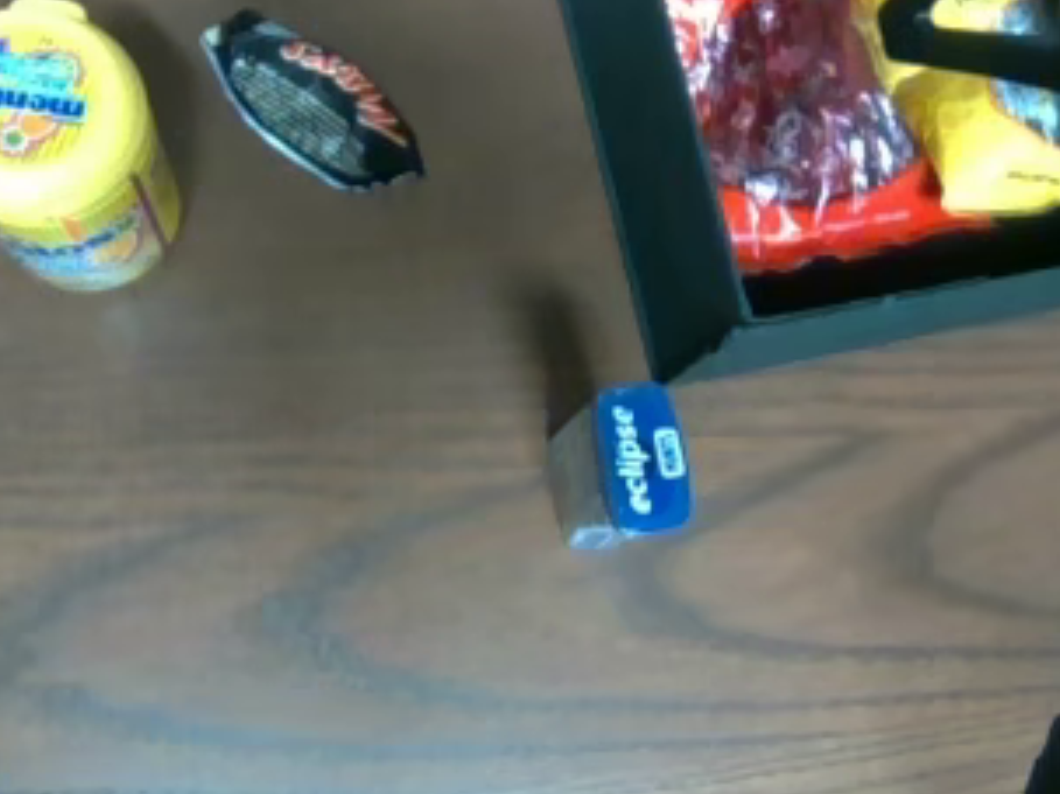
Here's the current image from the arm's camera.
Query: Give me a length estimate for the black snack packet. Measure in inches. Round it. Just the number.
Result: 3
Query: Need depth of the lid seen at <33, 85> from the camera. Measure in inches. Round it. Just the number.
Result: 11
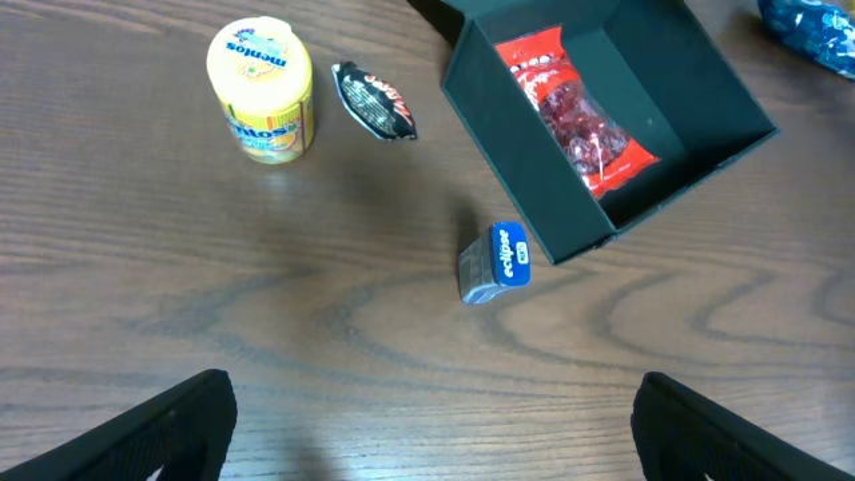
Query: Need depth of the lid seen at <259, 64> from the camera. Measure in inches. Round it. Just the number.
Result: 9
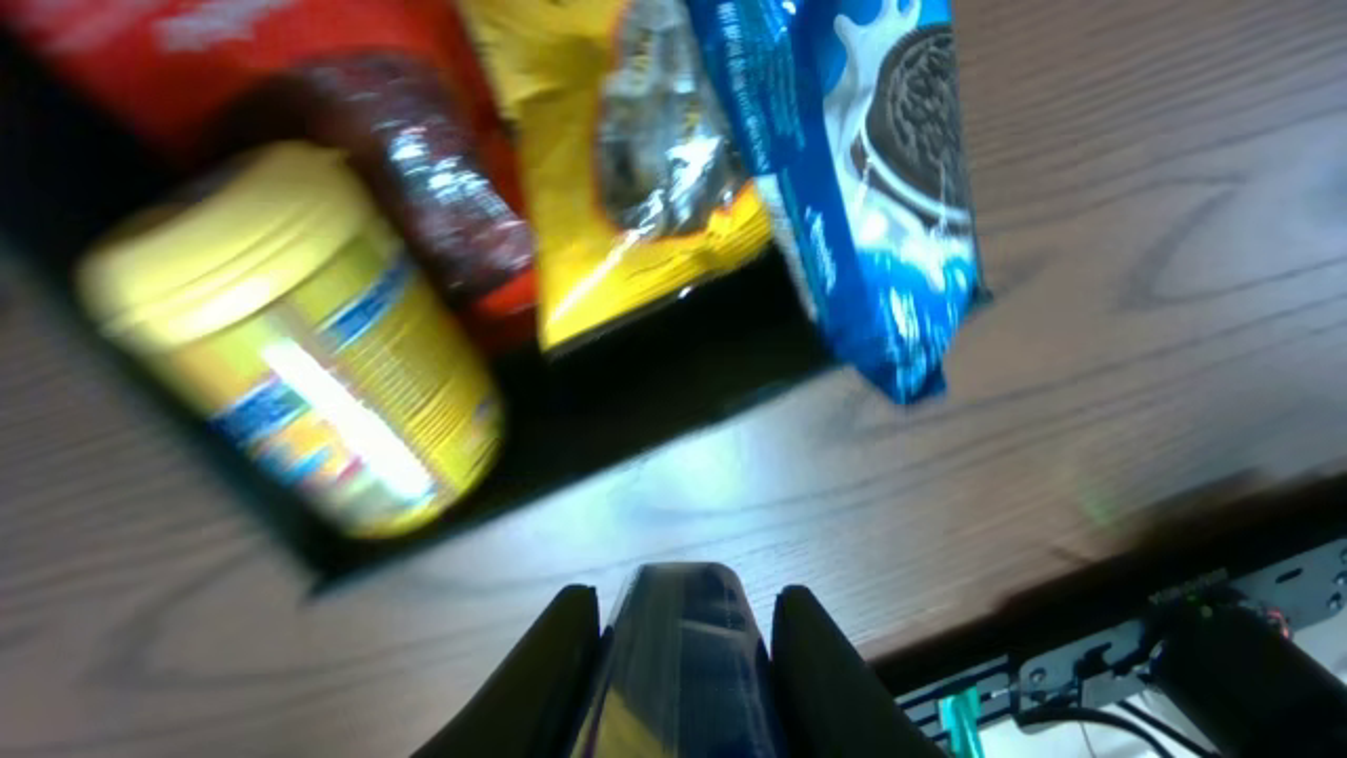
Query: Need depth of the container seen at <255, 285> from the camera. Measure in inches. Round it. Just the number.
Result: 5
